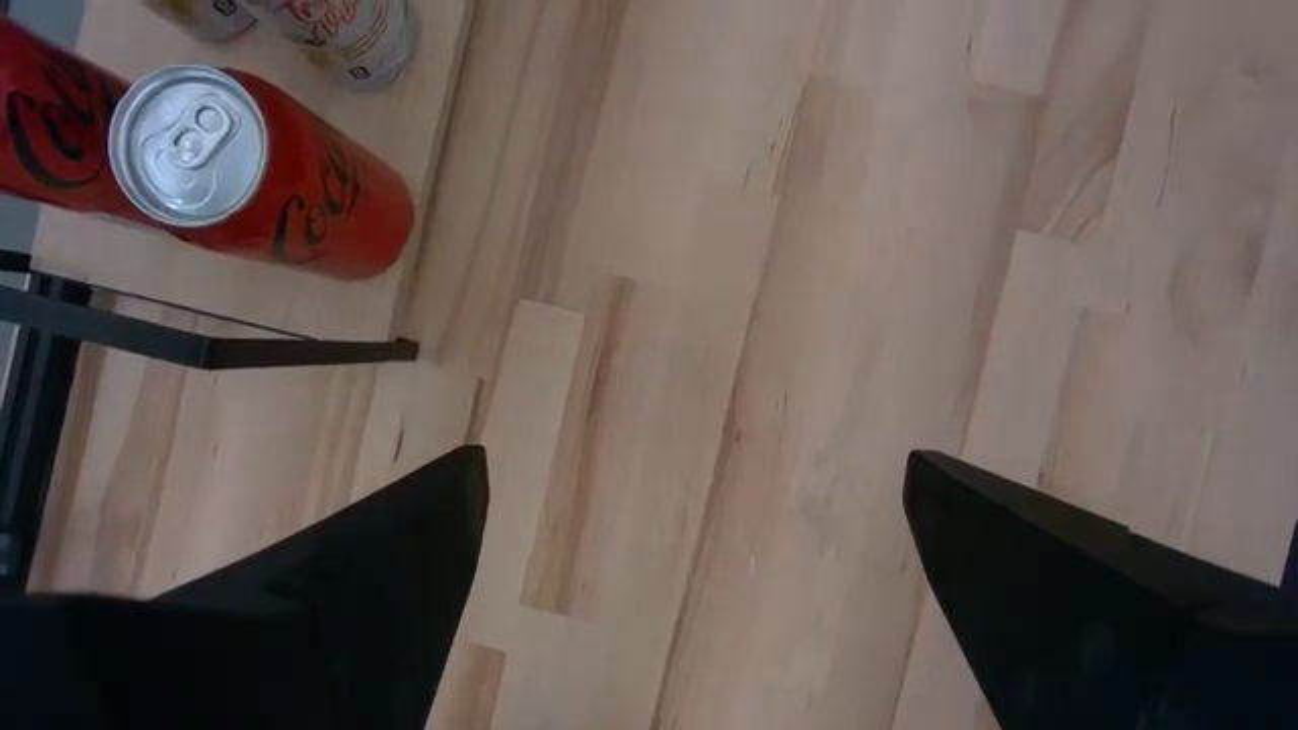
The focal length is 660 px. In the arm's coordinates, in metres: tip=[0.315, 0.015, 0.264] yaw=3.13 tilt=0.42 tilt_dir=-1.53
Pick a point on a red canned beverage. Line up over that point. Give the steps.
Red canned beverage: pixel (61, 92)
Spot straight below the gripper: (685, 436)
Gap right in the picture ≈ -0.235 m
Gap up in the picture ≈ 0.134 m
Picture right, in the arm's axes = (cos(yaw), sin(yaw)) = (cos(3.13), sin(3.13)) = (-1.000, 0.012)
Picture up, in the arm's axes = (-sin(yaw), cos(yaw)) = (-0.012, -1.000)
Move = gap right * picture right + gap up * picture up = -0.235 * (-1.000, 0.012) + 0.134 * (-0.012, -1.000) = (0.233, -0.137) m
New position = tip + move = (0.315, 0.015) + (0.233, -0.137) = (0.548, -0.122) m
Distance to move = sqrt(0.233^2 + (-0.137)^2) = 0.270 m
Lined up before the move (within 0.02 m)? 0.270 >= 0.02, so no
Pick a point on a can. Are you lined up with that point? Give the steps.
Can: pixel (236, 169)
Spot straight below the gripper: (685, 436)
Gap right in the picture ≈ -0.149 m
Gap up in the picture ≈ 0.094 m
Picture right, in the arm's axes = (cos(yaw), sin(yaw)) = (cos(3.13), sin(3.13)) = (-1.000, 0.012)
Picture up, in the arm's axes = (-sin(yaw), cos(yaw)) = (-0.012, -1.000)
Move = gap right * picture right + gap up * picture up = -0.149 * (-1.000, 0.012) + 0.094 * (-0.012, -1.000) = (0.148, -0.096) m
New position = tip + move = (0.315, 0.015) + (0.148, -0.096) = (0.463, -0.081) m
Distance to move = sqrt(0.148^2 + (-0.096)^2) = 0.176 m
Lined up (within 0.02 m)? 0.176 >= 0.02, so no
